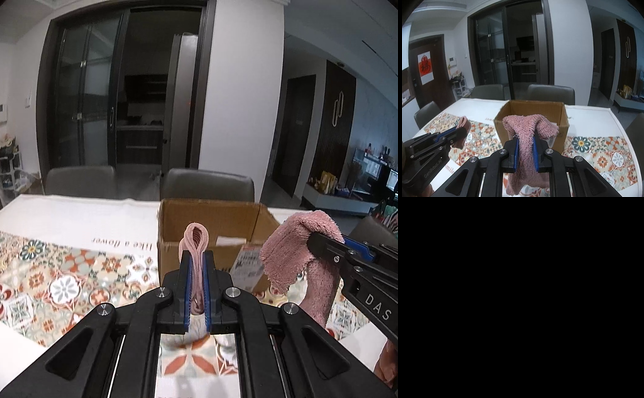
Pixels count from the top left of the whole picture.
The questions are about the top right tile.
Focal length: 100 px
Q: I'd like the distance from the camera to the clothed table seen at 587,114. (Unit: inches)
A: Maybe 20.0 in.
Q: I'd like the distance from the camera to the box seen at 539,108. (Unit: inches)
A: Maybe 15.7 in.
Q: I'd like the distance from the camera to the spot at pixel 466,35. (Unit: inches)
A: Maybe 57.8 in.
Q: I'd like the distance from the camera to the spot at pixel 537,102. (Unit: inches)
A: Maybe 15.5 in.
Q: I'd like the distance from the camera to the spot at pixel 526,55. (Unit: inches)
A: Maybe 135.9 in.
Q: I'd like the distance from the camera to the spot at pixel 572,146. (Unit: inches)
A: Maybe 13.0 in.
